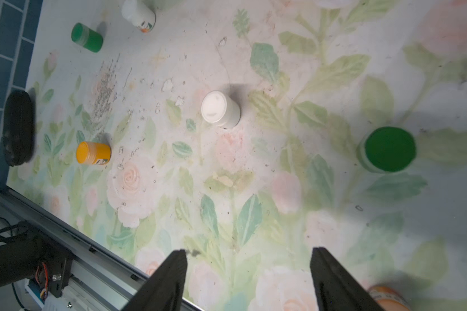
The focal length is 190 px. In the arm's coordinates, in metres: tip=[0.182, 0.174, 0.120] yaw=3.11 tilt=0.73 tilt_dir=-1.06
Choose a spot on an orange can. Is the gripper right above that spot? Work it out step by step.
Orange can: pixel (389, 297)
Spot straight below the gripper: (290, 217)
Offset right in the picture ≈ 0.077 m
Offset up in the picture ≈ -0.047 m
Picture right, in the arm's axes = (cos(yaw), sin(yaw)) = (cos(3.11), sin(3.11)) = (-1.000, 0.032)
Picture up, in the arm's axes = (-sin(yaw), cos(yaw)) = (-0.032, -1.000)
Move = offset right × picture right + offset up × picture up = 0.077 × (-1.000, 0.032) + (-0.047) × (-0.032, -1.000) = (-0.075, 0.049) m
New position = tip + move = (0.182, 0.174) + (-0.075, 0.049) = (0.107, 0.223) m
Length of the move = √((-0.075)² + 0.049²) = 0.090 m
Lined up (within 0.02 m)? 0.090 ≥ 0.02, so no
